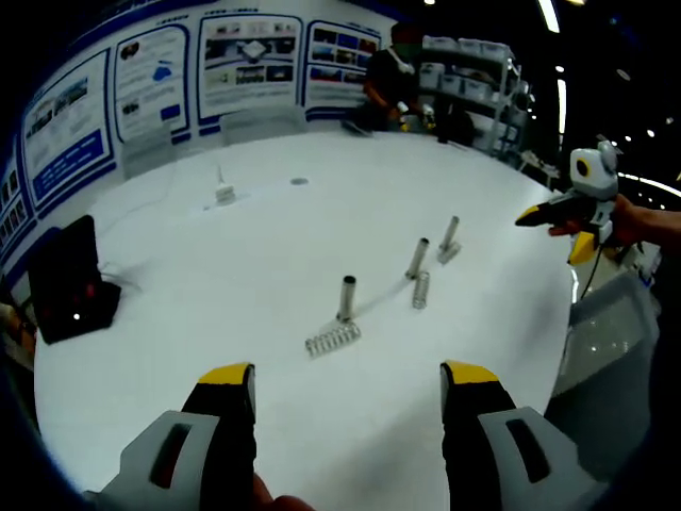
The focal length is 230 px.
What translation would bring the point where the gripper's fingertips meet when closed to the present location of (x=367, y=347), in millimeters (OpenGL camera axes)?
(19, -25, -90)

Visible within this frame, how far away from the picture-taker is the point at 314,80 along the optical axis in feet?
5.607

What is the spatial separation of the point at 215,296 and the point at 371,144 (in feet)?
2.897

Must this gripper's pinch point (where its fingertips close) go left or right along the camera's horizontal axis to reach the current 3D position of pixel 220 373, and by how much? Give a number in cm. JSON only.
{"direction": "left", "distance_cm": 6.2}

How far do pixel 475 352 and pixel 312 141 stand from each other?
3.019 ft

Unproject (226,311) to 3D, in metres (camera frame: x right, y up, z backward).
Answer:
(-0.128, -0.055, -0.218)

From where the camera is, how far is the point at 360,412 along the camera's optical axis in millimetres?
157

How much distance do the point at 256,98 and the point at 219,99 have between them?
13.83 inches

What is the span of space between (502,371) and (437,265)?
0.173 m

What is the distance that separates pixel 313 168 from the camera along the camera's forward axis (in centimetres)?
55.9

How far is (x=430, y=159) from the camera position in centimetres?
80.4

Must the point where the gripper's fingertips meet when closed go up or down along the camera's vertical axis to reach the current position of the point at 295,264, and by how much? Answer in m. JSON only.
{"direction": "up", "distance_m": 0.054}

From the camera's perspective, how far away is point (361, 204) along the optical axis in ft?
1.373

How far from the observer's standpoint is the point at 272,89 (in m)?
1.561

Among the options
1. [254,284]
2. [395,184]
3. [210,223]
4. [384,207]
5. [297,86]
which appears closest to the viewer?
[254,284]

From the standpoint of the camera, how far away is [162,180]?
0.507m

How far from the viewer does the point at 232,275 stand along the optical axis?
0.846 ft

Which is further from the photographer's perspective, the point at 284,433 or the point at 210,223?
the point at 210,223

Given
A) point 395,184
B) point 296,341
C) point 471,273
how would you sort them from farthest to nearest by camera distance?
point 395,184
point 471,273
point 296,341

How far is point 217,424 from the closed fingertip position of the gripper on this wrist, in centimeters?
7.7

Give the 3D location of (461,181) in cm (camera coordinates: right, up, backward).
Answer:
(38.1, 25.9, -63.3)

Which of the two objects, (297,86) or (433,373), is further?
(297,86)

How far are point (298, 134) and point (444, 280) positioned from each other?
983mm

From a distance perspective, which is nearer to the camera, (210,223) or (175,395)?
(175,395)

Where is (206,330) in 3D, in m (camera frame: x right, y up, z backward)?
(-0.143, -0.073, -0.197)

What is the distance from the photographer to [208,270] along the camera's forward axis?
25.9 centimetres

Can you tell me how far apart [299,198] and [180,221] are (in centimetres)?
23.9
